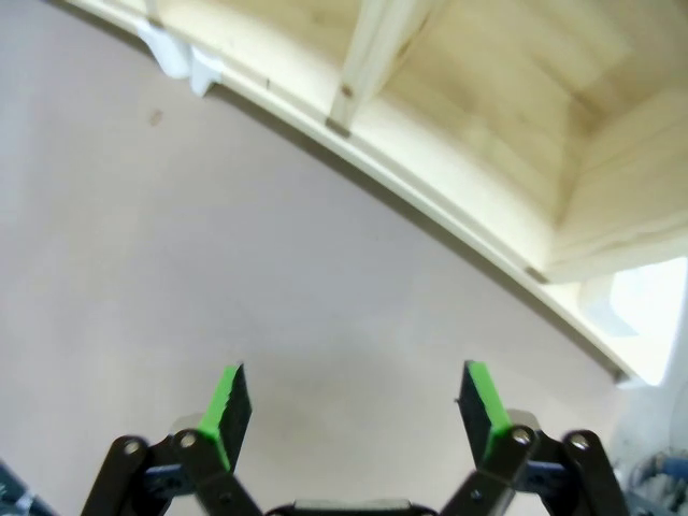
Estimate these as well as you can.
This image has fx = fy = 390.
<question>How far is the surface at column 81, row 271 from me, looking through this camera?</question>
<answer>around 27.2 centimetres</answer>
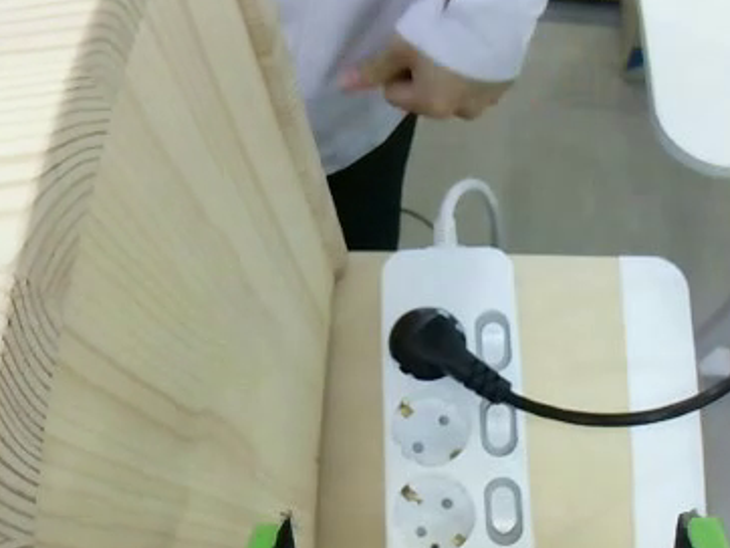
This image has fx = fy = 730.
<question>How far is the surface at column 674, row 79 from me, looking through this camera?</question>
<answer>around 52.7 centimetres</answer>
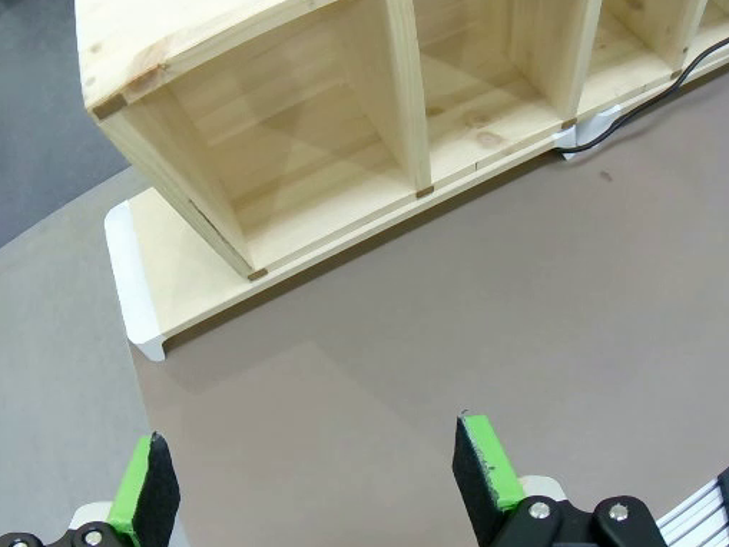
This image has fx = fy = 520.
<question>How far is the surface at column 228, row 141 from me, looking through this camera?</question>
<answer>around 58.3 centimetres</answer>
